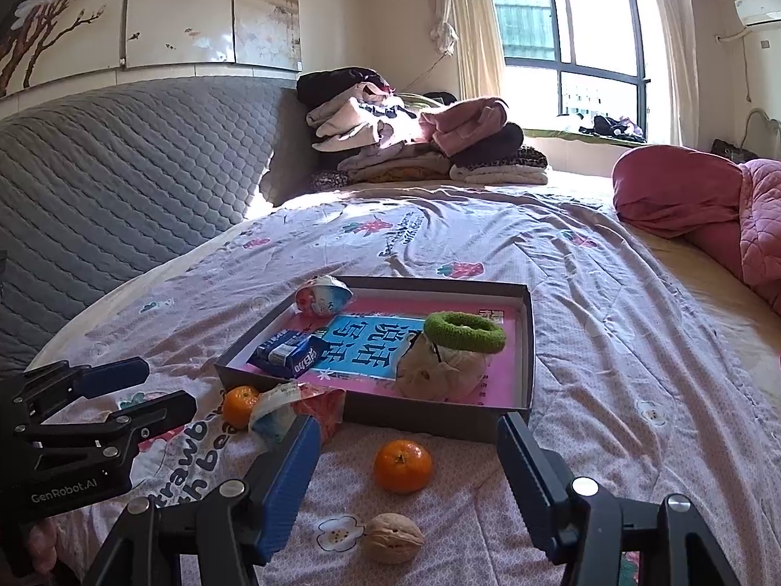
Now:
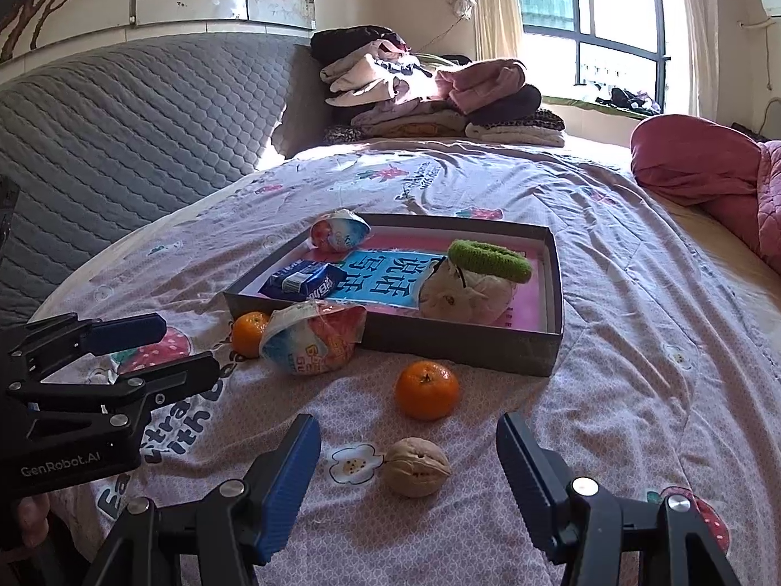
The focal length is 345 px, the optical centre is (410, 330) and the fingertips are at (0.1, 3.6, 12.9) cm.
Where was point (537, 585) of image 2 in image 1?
out of view
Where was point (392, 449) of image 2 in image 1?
[370, 524]
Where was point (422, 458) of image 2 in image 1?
[396, 533]
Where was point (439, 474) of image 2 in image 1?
[412, 545]
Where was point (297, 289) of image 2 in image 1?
[282, 362]
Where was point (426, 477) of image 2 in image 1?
[400, 548]
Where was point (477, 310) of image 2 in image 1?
[452, 383]
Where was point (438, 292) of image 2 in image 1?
[414, 368]
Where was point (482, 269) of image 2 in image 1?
[455, 345]
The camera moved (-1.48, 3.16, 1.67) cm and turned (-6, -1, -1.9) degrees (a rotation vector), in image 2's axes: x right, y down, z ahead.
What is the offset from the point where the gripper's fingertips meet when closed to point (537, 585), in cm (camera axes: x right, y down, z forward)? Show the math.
Same point in image 1: out of view, so can't triangulate
Depth ≈ 12.4 cm
Right of the camera ≈ 6.1 cm
Down from the camera ≈ 12.3 cm
From the fingertips = (right, down, depth) − fingertips = (6.1, 12.3, 12.4) − (0.1, 3.6, 12.9) = (6.0, 8.7, -0.5) cm
Would closing now pinch that exact spot? no
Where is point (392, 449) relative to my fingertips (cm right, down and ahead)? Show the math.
Same point in image 1: (370, 524)
Lens distortion: too large to triangulate
Depth ≈ 17.5 cm
Right of the camera ≈ -1.0 cm
Down from the camera ≈ 6.3 cm
From the fingertips = (right, down, depth) − fingertips = (-1.0, 6.3, 17.5) − (0.1, 3.6, 12.9) = (-1.1, 2.7, 4.6) cm
Would closing now pinch that exact spot? no
